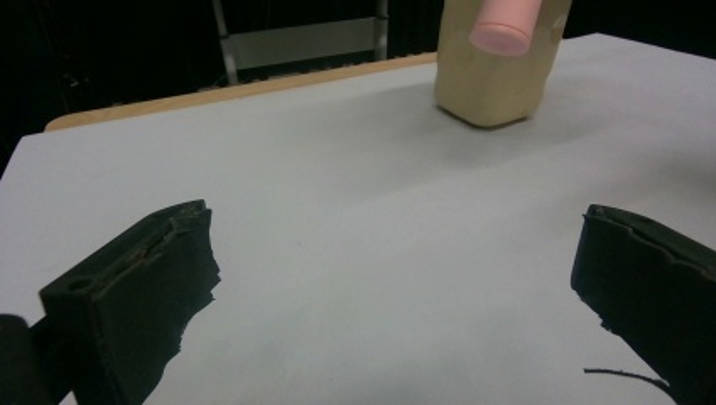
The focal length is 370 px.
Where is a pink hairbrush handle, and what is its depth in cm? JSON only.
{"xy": [504, 29], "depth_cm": 18.6}
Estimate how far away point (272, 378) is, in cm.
15.8
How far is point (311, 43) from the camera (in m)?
1.727
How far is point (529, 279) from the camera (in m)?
0.199
